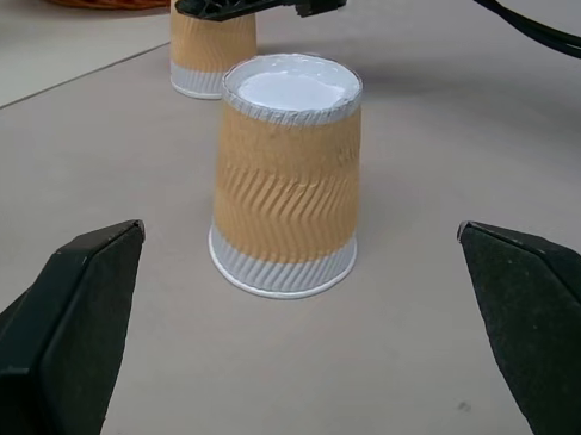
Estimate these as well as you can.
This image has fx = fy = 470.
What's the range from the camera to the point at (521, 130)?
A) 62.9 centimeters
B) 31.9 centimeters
B) 31.9 centimeters
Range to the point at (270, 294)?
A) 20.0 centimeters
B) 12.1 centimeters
A) 20.0 centimeters
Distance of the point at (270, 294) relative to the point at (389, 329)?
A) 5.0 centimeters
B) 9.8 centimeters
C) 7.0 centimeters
A) 5.0 centimeters
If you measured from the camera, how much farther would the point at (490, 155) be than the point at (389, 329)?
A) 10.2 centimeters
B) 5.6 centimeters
A) 10.2 centimeters
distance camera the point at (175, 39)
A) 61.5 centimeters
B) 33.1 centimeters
B) 33.1 centimeters
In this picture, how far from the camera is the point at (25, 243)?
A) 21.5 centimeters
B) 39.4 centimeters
A) 21.5 centimeters
